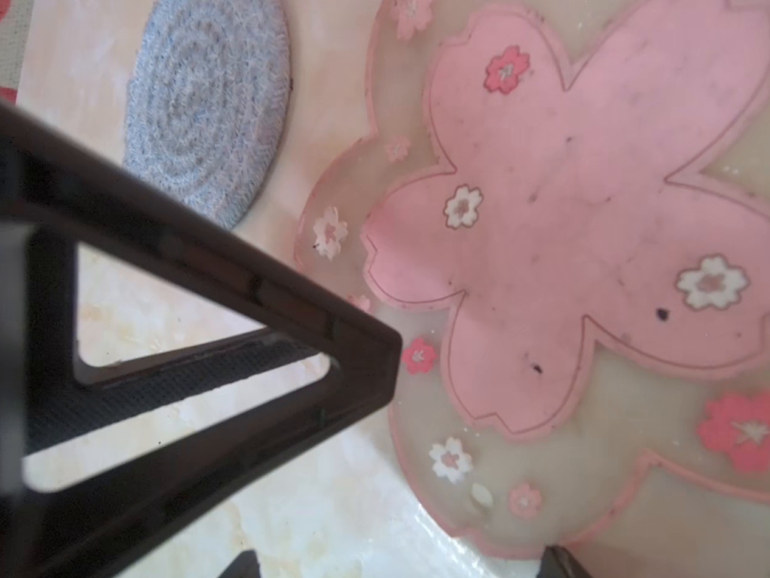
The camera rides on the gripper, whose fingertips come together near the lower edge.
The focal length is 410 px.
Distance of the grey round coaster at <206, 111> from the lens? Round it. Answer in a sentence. The grey round coaster at <206, 111> lies at roughly 16 cm from the camera.
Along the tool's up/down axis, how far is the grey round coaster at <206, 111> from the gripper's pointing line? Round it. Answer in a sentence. The up/down move of the end effector in its own frame that lines it up with the grey round coaster at <206, 111> is 9 cm up.
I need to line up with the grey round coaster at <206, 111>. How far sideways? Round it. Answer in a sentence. For the fingers to line up with the grey round coaster at <206, 111>, the hand should shift 7 cm left.
